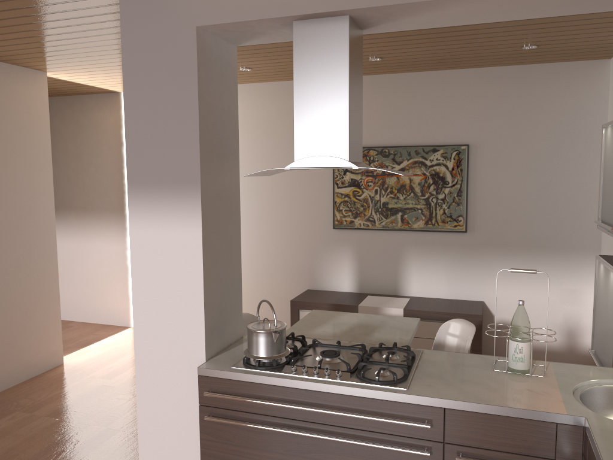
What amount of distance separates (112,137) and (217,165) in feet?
13.1

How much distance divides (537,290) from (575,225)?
657 mm

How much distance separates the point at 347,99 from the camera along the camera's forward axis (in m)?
2.23

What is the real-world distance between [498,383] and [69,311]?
569cm

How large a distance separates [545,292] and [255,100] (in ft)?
10.9

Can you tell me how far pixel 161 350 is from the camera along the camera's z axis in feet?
8.45

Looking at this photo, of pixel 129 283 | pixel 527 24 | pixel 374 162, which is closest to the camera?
pixel 527 24

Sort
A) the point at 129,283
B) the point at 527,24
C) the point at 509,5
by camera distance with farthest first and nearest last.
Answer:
the point at 129,283
the point at 527,24
the point at 509,5

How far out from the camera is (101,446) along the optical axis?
351 centimetres

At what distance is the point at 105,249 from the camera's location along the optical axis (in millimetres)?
6244

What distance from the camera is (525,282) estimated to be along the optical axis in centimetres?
476

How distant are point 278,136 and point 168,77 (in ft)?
9.88

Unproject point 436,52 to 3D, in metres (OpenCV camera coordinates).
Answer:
(1.00, -1.37, 4.08)

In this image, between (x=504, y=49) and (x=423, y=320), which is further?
(x=423, y=320)

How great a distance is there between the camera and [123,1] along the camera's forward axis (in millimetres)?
2444

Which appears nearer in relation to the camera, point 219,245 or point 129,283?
point 219,245

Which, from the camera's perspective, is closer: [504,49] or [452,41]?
[452,41]

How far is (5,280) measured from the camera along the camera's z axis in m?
4.42

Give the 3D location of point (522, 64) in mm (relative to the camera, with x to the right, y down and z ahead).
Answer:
(1856, -1423, 4565)

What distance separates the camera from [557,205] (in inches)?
182

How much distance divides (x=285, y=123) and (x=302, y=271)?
1.51 m

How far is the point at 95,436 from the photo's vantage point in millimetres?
3635

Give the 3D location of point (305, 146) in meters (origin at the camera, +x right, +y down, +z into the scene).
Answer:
(0.00, -0.36, 2.31)
